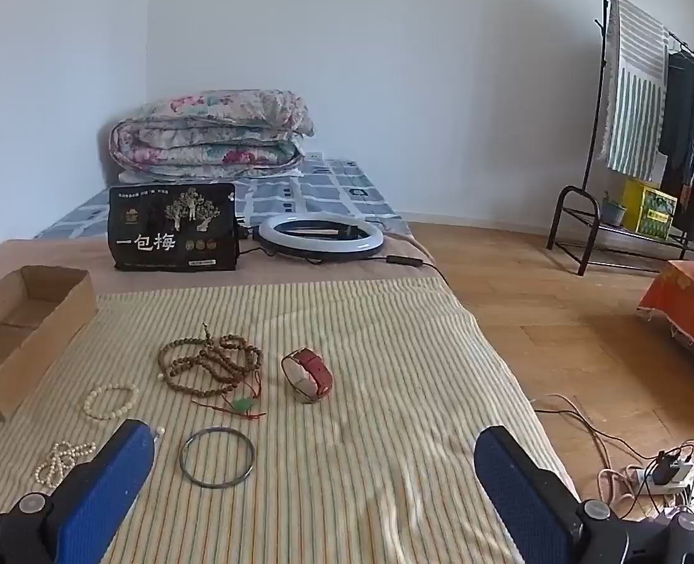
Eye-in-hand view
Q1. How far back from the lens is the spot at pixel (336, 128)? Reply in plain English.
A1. The camera is separated from the spot at pixel (336, 128) by 1.76 m.

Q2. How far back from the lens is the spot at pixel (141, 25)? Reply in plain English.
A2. The camera is separated from the spot at pixel (141, 25) by 1.31 m.

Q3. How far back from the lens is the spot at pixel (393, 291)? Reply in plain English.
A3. The camera is separated from the spot at pixel (393, 291) by 0.62 m.

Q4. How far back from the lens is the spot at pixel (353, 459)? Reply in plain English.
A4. The camera is separated from the spot at pixel (353, 459) by 0.33 m.

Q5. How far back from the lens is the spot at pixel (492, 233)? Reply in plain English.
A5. The camera is separated from the spot at pixel (492, 233) by 2.04 m.

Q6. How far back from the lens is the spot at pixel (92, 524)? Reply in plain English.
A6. The camera is separated from the spot at pixel (92, 524) by 0.06 m.

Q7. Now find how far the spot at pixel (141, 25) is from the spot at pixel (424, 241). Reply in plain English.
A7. From the spot at pixel (424, 241) to the spot at pixel (141, 25) it is 1.70 m.

